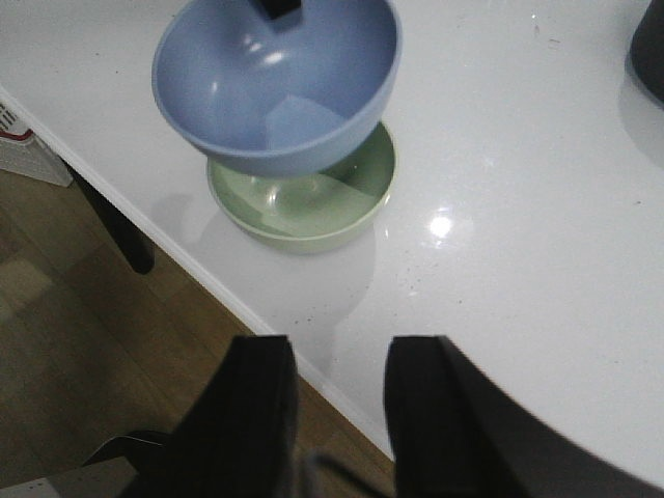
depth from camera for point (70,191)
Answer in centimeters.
~142.4 cm
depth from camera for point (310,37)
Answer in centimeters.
~32.1 cm
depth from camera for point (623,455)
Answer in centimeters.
~30.8 cm
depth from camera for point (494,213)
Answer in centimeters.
~39.9 cm
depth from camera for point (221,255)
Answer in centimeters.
~38.6 cm
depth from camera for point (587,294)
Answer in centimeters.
~36.2 cm
